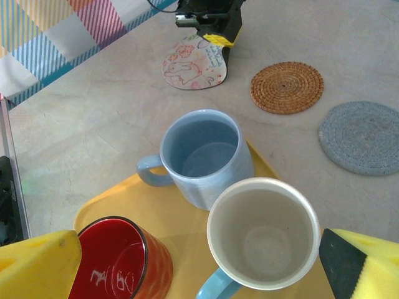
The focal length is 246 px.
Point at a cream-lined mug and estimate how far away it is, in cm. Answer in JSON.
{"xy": [262, 233], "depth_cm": 27.0}
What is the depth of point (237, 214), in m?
0.234
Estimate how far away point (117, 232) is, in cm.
26.4
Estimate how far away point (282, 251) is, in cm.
25.6
